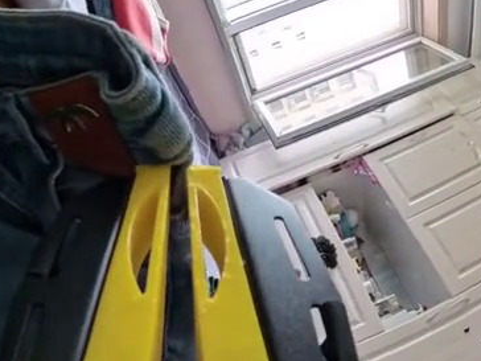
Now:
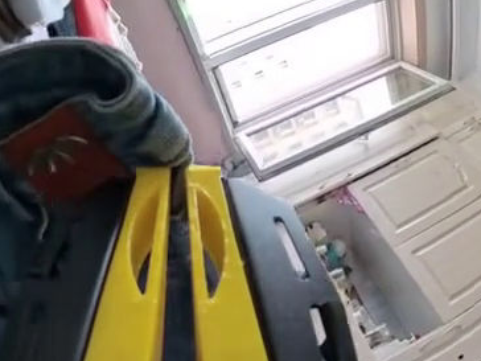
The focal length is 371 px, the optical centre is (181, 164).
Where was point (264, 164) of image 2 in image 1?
[282, 132]
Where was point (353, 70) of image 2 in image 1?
[372, 43]
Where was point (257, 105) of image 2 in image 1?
[274, 73]
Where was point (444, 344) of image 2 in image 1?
[451, 317]
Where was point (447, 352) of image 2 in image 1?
[453, 325]
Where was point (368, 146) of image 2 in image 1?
[384, 118]
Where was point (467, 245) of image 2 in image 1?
[477, 221]
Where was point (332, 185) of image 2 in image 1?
[347, 155]
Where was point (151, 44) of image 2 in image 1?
[173, 7]
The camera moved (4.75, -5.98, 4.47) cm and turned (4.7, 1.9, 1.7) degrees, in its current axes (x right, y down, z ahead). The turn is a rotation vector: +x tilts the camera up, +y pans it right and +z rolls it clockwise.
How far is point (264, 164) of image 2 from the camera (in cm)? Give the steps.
In image 1: (282, 132)
Lens distortion: small
With the camera's turn undone = (282, 132) rotated by (-4.7, -1.9, -1.7) degrees = (268, 160)
Disparity in x = 268 - 264 = 4 px, too small to triangulate
Estimated depth: about 414.7 cm
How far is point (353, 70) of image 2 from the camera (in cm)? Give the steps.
In image 1: (372, 43)
Lens distortion: too large to triangulate
Estimated depth: about 464.8 cm
